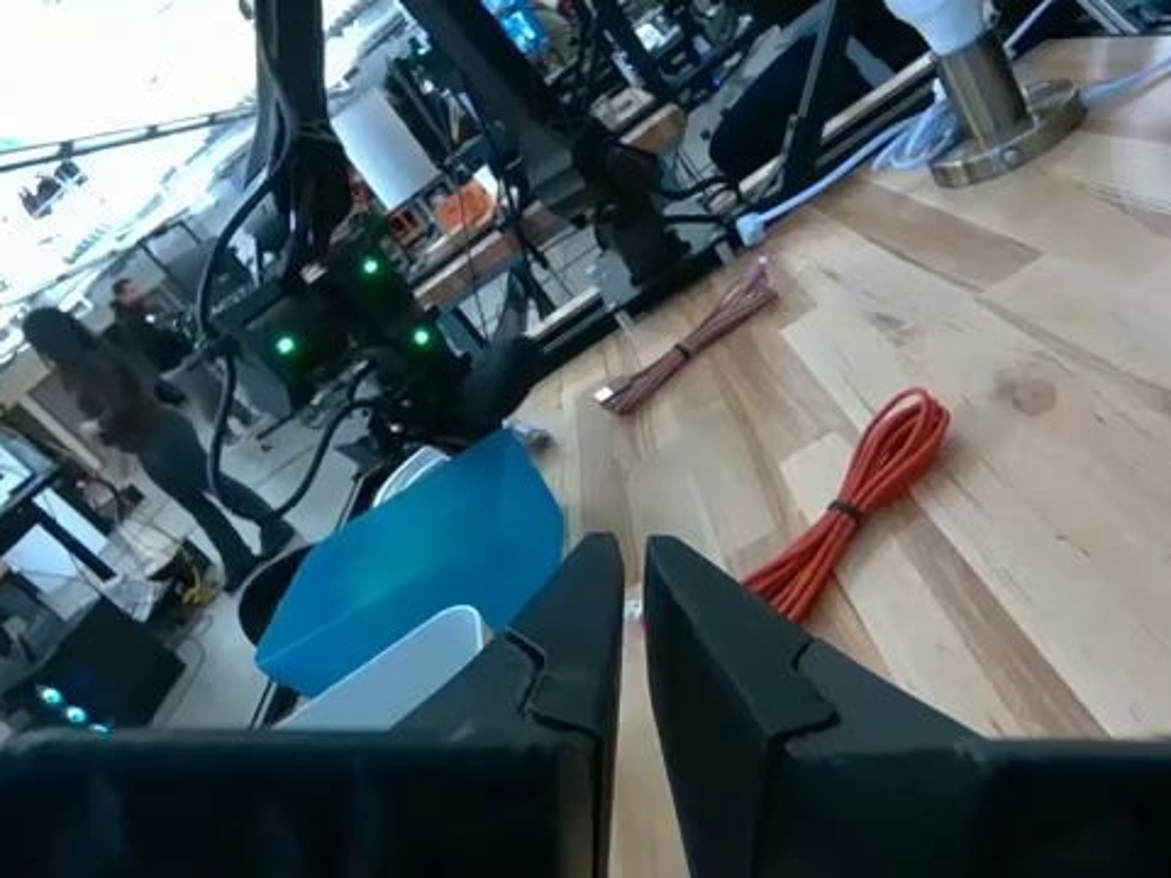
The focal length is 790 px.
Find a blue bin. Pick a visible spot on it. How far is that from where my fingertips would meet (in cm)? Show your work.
Where the fingertips would meet: pixel (642, 584), depth ≈ 11.0 cm
Blue bin: pixel (474, 557), depth ≈ 42.2 cm
Ahead = object depth − fingertip depth = 42.2 − 11.0 = 31.2 cm
Right of the fingertips ≈ -6.0 cm
Down from the fingertips ≈ 4.0 cm
Straight-line distance = √(ahead² + right² + down²) = √(31.2² + (-6.0)² + 4.0²) = 32.0 cm
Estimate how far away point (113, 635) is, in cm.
336.8
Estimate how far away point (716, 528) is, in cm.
41.8
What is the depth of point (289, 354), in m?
0.49
